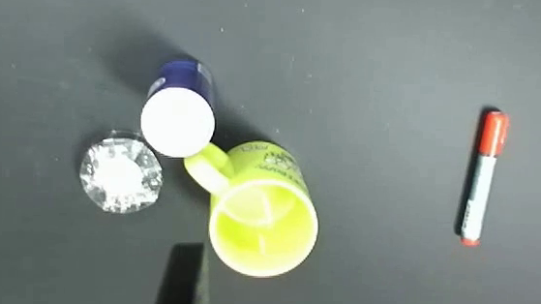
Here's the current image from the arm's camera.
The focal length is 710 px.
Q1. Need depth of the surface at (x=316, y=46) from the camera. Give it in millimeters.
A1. around 616 millimeters

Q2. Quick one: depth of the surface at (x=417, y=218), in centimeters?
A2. around 68.2 centimeters

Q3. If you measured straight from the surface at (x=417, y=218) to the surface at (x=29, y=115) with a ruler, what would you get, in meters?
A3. around 0.369 meters

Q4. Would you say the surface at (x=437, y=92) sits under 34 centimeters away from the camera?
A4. no

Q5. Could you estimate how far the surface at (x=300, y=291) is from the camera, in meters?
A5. around 0.701 meters

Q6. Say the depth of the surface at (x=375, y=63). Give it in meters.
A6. around 0.625 meters

